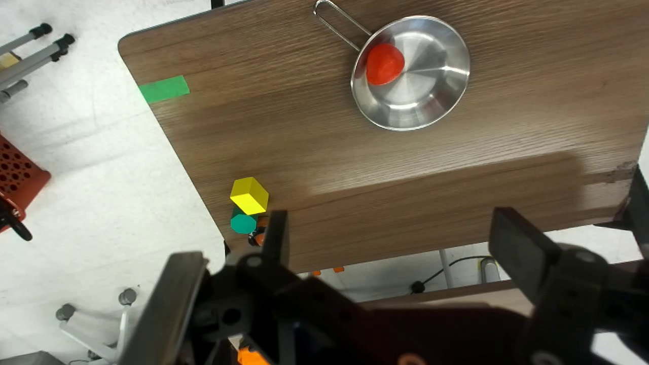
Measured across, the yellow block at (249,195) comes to 43 mm.
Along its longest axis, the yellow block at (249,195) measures 62 mm.
